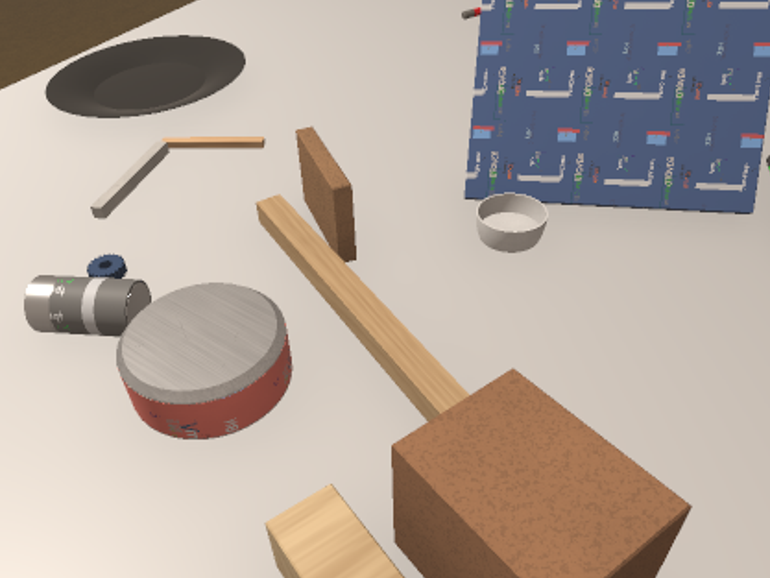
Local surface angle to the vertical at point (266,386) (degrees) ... 0
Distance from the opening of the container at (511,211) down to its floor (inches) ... 0.5
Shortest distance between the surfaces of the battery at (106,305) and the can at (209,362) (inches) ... 0.5
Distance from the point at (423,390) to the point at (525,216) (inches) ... 6.9
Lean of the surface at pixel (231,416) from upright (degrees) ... 0
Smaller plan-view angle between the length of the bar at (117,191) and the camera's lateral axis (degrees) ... 75
